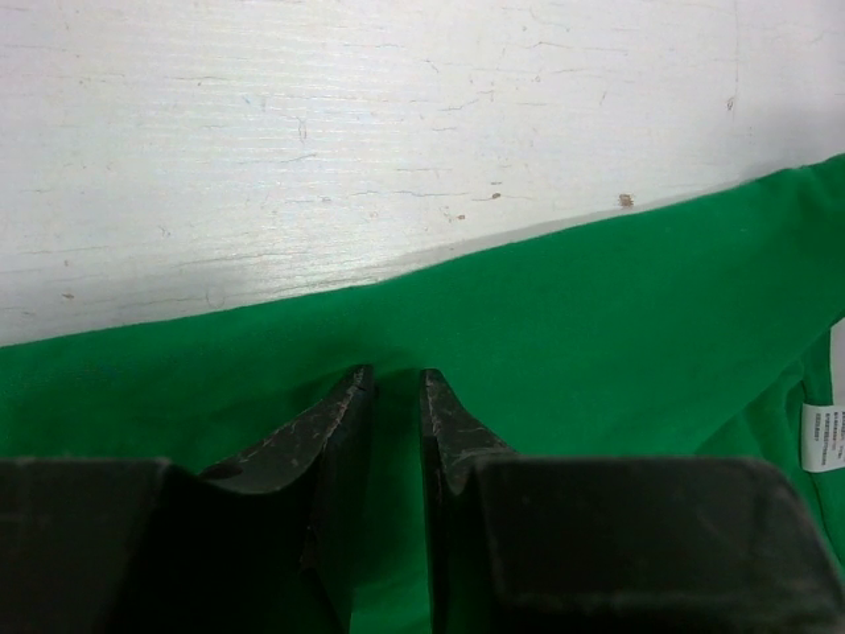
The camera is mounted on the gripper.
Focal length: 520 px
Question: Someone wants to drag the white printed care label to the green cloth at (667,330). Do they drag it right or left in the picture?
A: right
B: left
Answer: B: left

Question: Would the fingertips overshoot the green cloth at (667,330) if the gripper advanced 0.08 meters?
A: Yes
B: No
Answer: A: Yes

